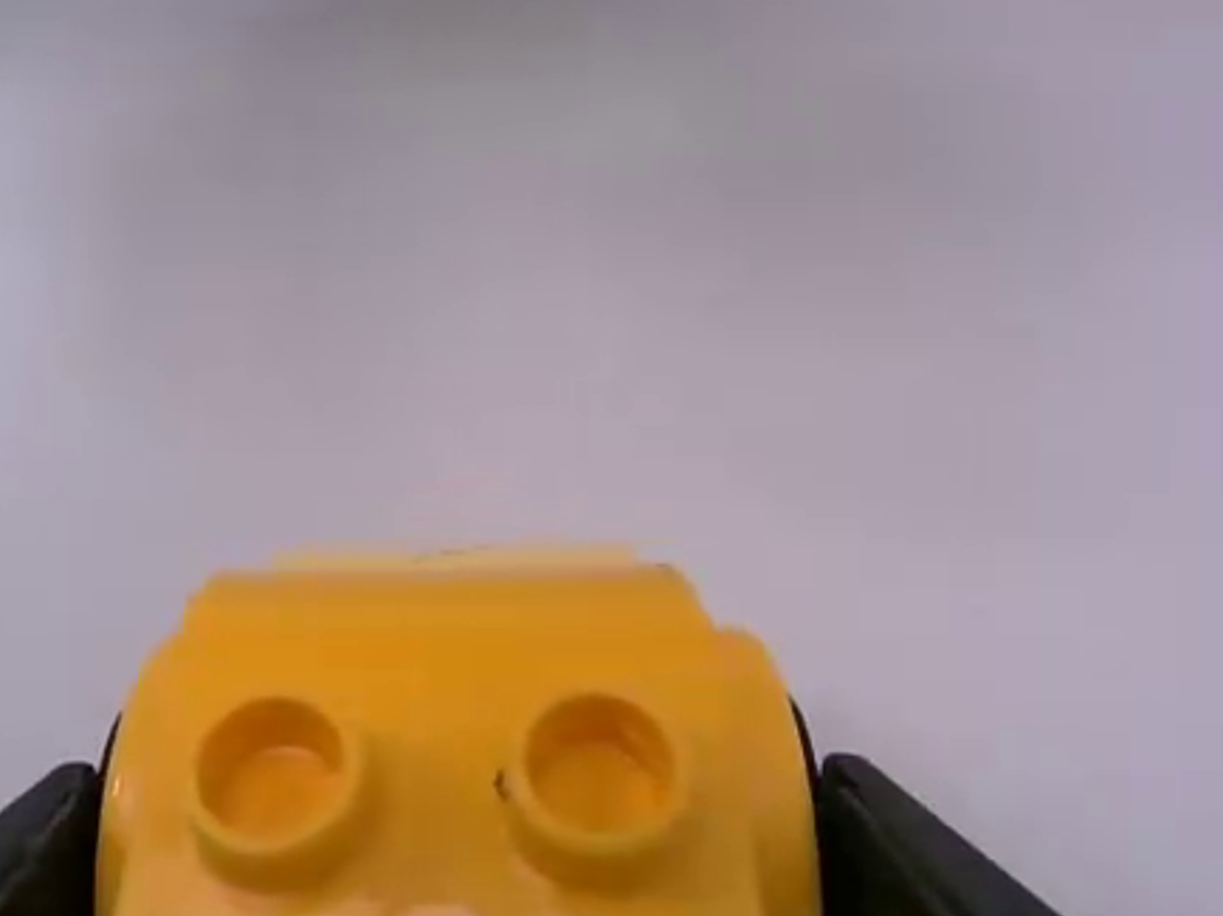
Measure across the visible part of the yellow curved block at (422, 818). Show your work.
True span ≈ 5.1 cm
Edge pixels: (102, 818), (810, 818)
Apparent span = 810 − 102 = 708 px
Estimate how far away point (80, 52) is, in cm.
23.4
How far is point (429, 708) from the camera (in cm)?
7.5
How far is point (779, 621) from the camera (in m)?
0.13
